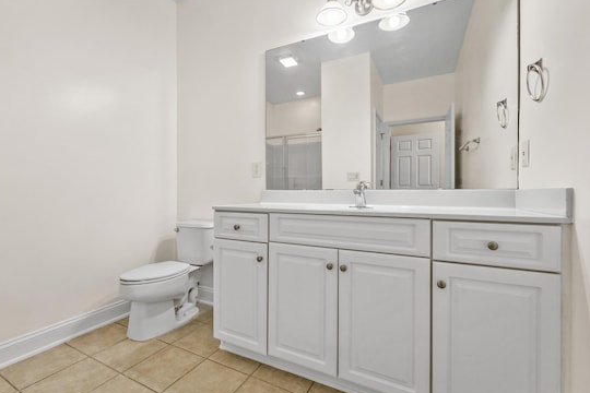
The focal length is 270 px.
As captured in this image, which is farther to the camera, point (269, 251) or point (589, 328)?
point (269, 251)

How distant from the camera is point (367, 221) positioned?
3.85 ft

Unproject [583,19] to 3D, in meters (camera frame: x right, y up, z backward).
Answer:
(0.85, 0.52, -0.82)

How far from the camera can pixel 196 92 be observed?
7.57 ft

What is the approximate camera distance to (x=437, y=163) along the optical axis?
1518 millimetres

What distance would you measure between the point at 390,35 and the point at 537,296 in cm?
147

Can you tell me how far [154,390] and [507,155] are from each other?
2.05 metres

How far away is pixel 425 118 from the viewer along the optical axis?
5.04ft

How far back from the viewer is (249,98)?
208 cm

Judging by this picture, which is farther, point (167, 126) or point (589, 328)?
point (167, 126)

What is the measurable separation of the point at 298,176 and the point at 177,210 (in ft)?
4.07

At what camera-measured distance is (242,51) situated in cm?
210

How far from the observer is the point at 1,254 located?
1.43m

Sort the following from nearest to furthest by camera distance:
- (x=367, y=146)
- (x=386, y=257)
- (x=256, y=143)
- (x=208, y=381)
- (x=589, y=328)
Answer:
(x=589, y=328) → (x=386, y=257) → (x=208, y=381) → (x=367, y=146) → (x=256, y=143)

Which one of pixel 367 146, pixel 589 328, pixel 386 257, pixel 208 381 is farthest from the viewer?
pixel 367 146

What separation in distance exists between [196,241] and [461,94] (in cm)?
197

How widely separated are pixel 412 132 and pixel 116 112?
204cm

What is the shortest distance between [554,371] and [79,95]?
270cm

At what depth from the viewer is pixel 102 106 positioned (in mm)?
1881

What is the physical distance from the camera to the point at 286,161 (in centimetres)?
194

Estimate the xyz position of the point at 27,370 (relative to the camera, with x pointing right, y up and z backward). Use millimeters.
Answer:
(-1412, -920, -1410)

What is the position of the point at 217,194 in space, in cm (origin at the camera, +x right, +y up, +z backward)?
(-63, 1, -222)
